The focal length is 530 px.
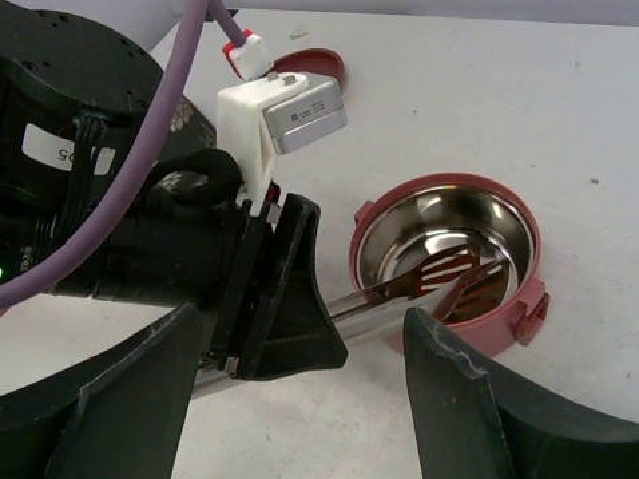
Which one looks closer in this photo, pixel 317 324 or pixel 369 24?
pixel 317 324

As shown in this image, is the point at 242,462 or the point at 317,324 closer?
the point at 317,324

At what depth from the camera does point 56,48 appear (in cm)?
17.9

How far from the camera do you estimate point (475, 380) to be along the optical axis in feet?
0.30

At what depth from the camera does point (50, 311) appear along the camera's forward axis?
0.59 m

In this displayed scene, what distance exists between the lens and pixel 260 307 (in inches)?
10.03

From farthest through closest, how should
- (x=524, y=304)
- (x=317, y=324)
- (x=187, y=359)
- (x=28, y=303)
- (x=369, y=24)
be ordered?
(x=369, y=24), (x=28, y=303), (x=524, y=304), (x=317, y=324), (x=187, y=359)

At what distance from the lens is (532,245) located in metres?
0.38

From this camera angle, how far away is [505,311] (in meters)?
0.35

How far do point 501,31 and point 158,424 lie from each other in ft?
2.08

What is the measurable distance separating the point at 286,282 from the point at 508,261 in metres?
0.24

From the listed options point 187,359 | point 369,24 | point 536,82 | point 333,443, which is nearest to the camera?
point 187,359

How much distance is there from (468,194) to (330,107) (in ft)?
0.73

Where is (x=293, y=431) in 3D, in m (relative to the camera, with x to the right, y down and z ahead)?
(-0.021, 0.155, 0.416)

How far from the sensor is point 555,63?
0.56m

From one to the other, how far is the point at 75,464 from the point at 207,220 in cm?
17.7

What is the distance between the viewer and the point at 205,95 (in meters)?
0.75

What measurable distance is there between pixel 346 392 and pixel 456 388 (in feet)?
1.11

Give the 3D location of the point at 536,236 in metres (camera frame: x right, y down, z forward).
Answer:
(0.156, -0.002, 0.374)

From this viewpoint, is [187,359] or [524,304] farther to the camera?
[524,304]

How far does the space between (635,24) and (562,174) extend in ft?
0.76

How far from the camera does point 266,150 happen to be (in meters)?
0.24

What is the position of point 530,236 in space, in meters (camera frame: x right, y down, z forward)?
(0.155, -0.002, 0.385)
